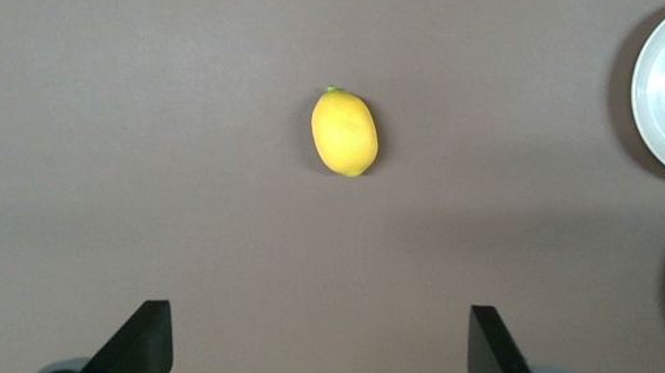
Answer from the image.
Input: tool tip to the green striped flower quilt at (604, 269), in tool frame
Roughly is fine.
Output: I can't spot any green striped flower quilt.
Input: find the forward offset of the lemon at (345, 131) from the fingertips along the gripper's pointing direction
Roughly is fine.
Output: 13 inches in the pointing direction.
